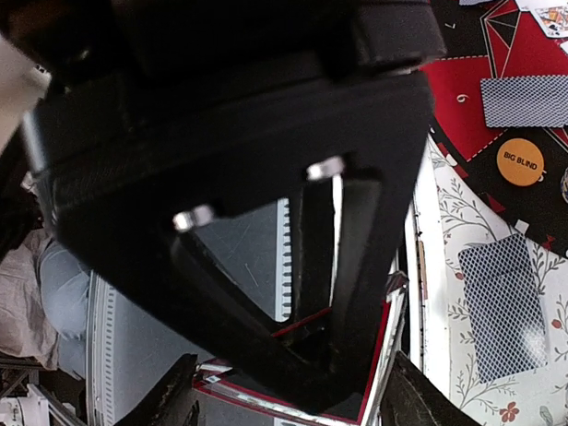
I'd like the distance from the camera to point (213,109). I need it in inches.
Around 1.7 inches.

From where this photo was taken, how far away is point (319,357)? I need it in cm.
Around 7.6 centimeters.

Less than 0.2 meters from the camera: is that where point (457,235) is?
Nope.

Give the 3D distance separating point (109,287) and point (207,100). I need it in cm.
Around 57.5 centimeters.

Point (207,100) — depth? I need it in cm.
Around 4.2 centimeters.

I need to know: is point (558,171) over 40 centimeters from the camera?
Nope.

